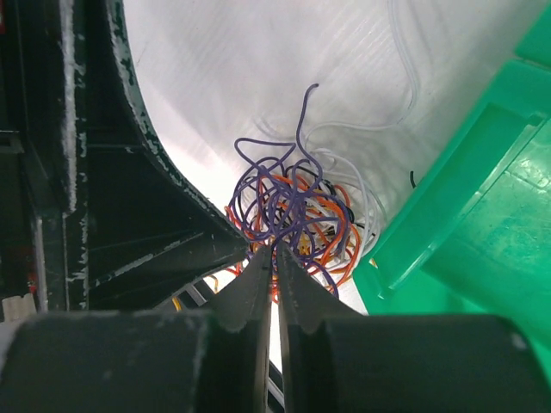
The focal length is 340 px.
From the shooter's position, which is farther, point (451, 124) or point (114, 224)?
point (451, 124)

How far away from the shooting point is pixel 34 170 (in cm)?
8.5

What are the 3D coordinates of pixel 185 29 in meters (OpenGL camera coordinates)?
(-0.055, 0.116, -0.209)

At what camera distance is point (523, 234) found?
165 mm

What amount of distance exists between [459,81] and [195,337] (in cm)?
17.4

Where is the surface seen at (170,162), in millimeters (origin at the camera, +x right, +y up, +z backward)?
(-32, 16, -105)

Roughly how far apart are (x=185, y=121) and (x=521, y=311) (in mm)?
235

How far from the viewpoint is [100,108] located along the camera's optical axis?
0.282ft

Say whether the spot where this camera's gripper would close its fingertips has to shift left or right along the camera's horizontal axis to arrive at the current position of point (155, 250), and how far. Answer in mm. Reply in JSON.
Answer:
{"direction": "left", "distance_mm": 42}

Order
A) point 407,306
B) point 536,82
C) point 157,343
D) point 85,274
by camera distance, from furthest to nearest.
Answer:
point 407,306, point 536,82, point 85,274, point 157,343

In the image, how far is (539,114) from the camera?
0.12 meters

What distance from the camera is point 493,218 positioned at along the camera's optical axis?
16.8 centimetres

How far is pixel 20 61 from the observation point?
0.269ft

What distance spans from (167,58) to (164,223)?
15.1 centimetres

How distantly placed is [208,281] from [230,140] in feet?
0.41

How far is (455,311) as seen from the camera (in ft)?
0.57

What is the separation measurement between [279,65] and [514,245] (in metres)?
0.16

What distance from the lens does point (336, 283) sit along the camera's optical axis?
0.22 m

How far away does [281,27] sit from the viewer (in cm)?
18.5

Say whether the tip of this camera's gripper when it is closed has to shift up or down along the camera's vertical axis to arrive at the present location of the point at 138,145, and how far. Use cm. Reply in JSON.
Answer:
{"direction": "up", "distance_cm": 3.7}

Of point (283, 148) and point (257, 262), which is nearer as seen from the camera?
point (257, 262)

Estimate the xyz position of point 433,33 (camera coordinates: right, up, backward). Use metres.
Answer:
(0.077, 0.086, -0.156)

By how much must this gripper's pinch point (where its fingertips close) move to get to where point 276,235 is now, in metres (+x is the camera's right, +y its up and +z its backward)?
(0.004, 0.005, -0.044)

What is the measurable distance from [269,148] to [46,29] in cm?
15.2

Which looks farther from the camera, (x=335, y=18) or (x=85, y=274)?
(x=335, y=18)

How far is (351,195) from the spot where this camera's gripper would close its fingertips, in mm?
77

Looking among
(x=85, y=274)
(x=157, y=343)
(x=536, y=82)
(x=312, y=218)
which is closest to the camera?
(x=157, y=343)
